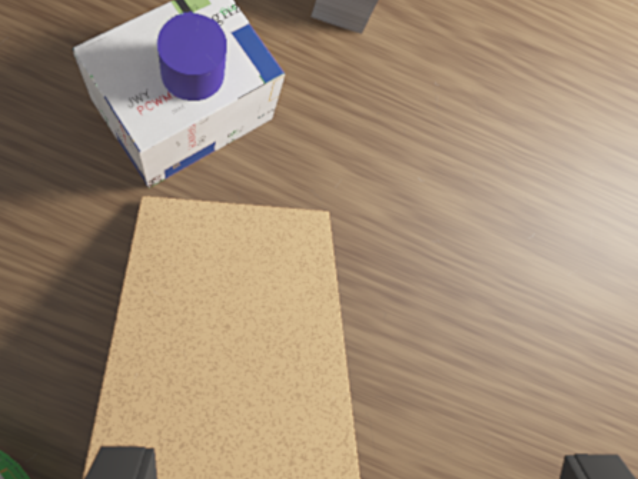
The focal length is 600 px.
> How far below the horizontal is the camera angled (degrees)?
73°
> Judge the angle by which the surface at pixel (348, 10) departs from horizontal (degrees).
90°
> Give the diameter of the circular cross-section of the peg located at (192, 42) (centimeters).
2.9 centimeters
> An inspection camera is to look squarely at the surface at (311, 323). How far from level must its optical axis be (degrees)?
60°
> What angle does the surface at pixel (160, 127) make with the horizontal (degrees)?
0°
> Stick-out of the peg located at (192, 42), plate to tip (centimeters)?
2.6 centimeters
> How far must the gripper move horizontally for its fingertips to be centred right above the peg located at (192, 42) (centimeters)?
16.1 centimeters
